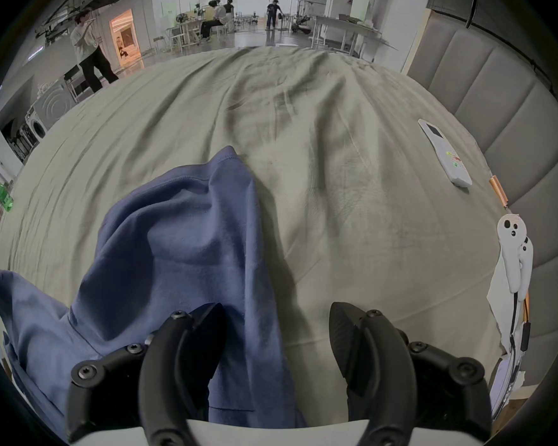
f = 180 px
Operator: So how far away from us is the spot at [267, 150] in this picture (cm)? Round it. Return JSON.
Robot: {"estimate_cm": 15}
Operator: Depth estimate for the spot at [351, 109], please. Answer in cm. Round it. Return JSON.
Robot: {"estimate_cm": 20}
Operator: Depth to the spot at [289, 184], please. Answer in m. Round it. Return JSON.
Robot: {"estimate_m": 0.14}
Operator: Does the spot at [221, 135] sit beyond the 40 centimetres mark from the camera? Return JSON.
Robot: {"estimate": false}
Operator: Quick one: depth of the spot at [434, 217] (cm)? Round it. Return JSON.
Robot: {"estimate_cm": 14}
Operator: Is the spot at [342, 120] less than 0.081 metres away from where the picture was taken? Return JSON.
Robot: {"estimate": false}
